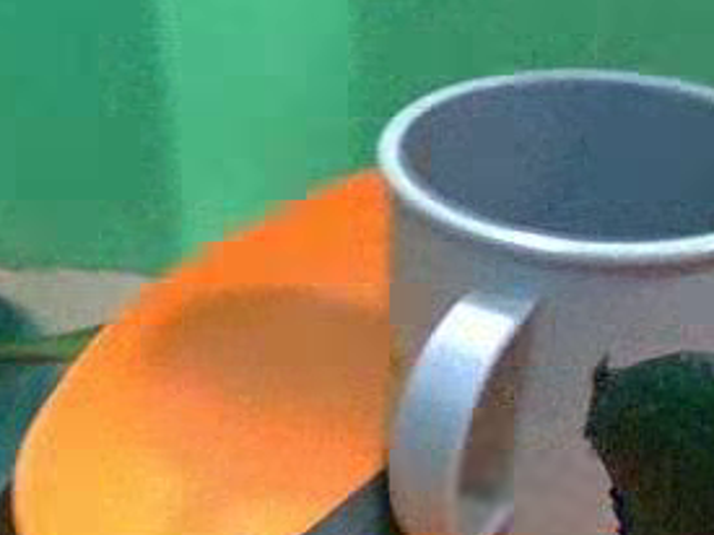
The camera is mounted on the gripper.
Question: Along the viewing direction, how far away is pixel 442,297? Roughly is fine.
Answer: 187 millimetres, roughly.

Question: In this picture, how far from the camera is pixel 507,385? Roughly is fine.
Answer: The depth is 186 millimetres.

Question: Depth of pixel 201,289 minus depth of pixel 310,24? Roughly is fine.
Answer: Just about -96 millimetres.

